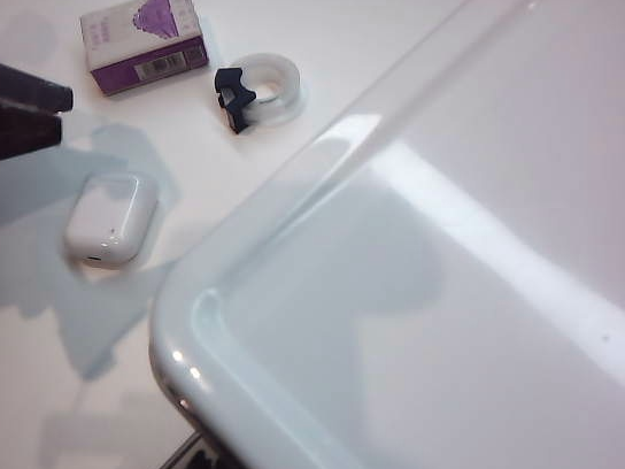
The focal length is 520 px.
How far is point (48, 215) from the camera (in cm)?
30.9
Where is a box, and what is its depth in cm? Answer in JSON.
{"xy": [140, 41], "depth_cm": 32.4}
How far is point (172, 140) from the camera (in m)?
0.320
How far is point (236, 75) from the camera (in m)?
0.313
